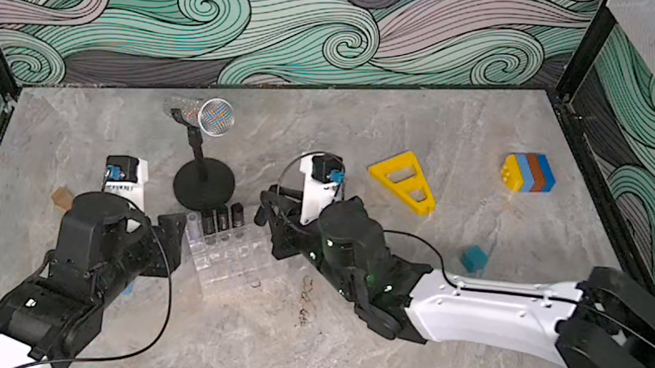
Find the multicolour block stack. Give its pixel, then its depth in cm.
(518, 171), 106.5 cm
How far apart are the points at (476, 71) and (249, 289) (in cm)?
68.9
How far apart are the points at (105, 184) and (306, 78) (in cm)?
69.4
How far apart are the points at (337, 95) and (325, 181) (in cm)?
54.1
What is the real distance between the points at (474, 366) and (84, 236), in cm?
62.3
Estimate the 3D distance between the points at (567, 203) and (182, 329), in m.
0.71
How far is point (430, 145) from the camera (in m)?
1.15
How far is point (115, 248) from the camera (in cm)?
58.9
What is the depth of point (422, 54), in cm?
122.7
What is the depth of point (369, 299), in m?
0.66
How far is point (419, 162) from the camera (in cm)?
110.3
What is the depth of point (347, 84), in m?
1.28
